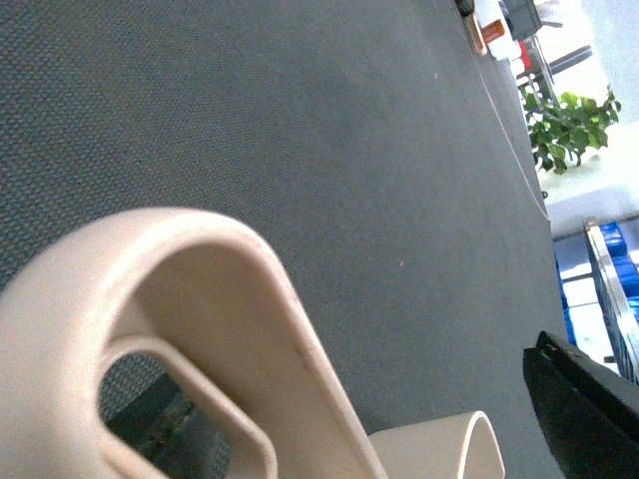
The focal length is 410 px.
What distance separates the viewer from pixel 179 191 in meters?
0.156

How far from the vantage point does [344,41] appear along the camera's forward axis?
0.328 meters

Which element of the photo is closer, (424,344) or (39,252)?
(39,252)

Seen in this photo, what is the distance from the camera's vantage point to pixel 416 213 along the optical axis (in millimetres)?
353

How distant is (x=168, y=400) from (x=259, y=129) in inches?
6.19

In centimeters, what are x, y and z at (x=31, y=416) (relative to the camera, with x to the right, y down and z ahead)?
(-3.3, 1.8, 4.4)

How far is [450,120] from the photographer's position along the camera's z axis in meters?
0.566

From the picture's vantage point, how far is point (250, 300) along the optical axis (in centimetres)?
6.6

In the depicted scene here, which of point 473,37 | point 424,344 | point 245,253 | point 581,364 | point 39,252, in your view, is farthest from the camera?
point 473,37

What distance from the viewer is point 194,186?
16.3 cm

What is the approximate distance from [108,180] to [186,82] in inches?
2.50

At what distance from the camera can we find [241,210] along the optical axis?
181mm

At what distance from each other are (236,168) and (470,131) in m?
0.575

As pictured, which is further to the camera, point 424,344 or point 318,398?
point 424,344

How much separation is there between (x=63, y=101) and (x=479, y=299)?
0.409 m

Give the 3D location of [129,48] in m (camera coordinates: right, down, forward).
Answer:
(-0.078, -0.079, 0.155)

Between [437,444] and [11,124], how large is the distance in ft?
0.625

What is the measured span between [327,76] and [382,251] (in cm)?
13.1

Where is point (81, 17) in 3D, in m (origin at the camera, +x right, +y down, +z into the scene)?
(-0.089, -0.084, 0.143)

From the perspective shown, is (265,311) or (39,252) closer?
(265,311)

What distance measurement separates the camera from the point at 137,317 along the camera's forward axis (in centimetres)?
7.1

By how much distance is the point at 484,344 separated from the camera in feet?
1.328

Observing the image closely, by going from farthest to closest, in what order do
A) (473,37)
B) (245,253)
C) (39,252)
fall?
1. (473,37)
2. (39,252)
3. (245,253)
